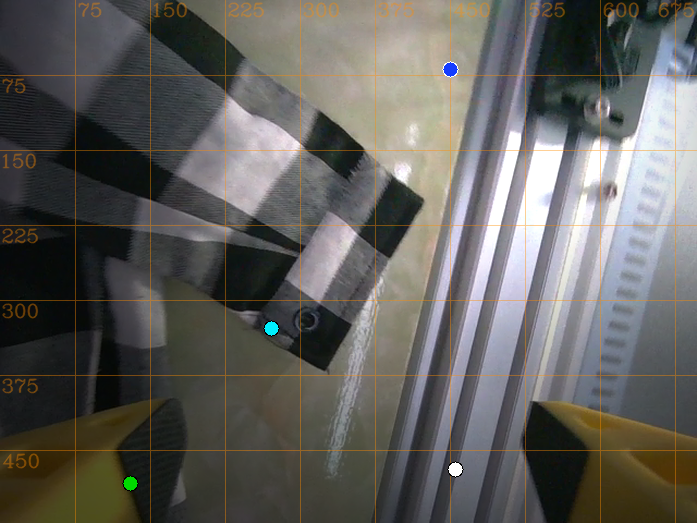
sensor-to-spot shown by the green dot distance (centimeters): 7
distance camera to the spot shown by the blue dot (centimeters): 23
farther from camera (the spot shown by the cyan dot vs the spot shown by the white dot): spot shown by the white dot
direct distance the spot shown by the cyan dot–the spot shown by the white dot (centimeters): 14
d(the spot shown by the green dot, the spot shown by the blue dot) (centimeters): 23
